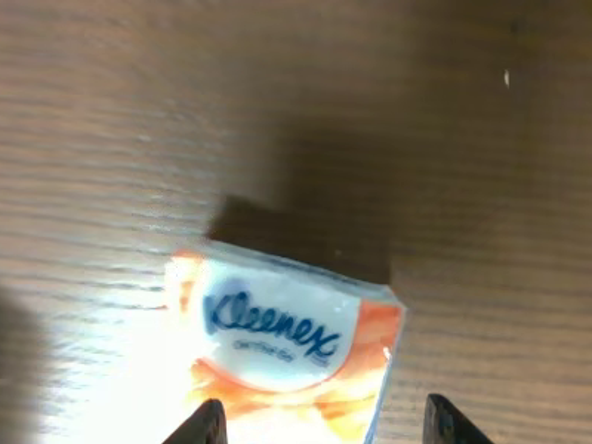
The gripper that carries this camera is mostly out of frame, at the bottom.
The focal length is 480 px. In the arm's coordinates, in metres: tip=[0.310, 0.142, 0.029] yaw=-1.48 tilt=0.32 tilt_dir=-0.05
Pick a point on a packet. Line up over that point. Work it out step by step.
Packet: pixel (283, 327)
Spot straight below the gripper: (314, 418)
Gap right in the picture ≈ -0.006 m
Gap up in the picture ≈ 0.021 m
Picture right, in the arm's axes = (cos(yaw), sin(yaw)) = (cos(-1.48), sin(-1.48)) = (0.091, -0.996)
Picture up, in the arm's axes = (-sin(yaw), cos(yaw)) = (0.996, 0.091)
Move = gap right × picture right + gap up × picture up = -0.006 × (0.091, -0.996) + 0.021 × (0.996, 0.091) = (0.020, 0.008) m
Target = tip + move = (0.310, 0.142) + (0.020, 0.008) = (0.330, 0.150) m
Length of the move = √(0.020² + 0.008²) = 0.022 m
Lined up before moving (within 0.02 m)? 0.022 ≥ 0.02, so no
